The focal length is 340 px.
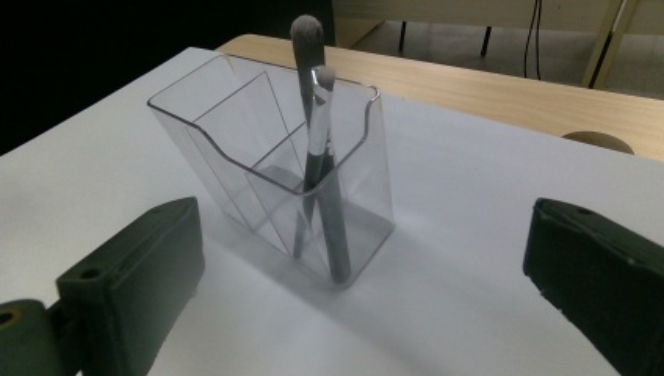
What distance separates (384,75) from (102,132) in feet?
1.107

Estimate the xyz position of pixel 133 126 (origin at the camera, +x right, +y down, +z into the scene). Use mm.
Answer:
(-228, -71, 391)

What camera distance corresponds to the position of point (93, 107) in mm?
453

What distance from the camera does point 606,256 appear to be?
0.217 feet

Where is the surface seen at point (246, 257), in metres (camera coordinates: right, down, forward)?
(-0.056, 0.047, 0.229)

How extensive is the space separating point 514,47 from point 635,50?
430 millimetres

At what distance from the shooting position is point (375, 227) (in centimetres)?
19.6

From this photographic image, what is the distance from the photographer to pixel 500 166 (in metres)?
0.235

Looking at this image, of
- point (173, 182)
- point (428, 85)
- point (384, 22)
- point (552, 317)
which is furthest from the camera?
point (384, 22)

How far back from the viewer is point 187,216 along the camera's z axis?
3.15 inches

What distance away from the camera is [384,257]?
0.206 metres

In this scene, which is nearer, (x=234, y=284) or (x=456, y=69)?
(x=234, y=284)

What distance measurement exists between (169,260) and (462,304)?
0.154 meters

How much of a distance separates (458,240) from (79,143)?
0.422 metres

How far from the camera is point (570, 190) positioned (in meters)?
0.210

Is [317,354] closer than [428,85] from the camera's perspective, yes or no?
Yes

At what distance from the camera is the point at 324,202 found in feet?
0.481

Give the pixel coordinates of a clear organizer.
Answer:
[235,141]
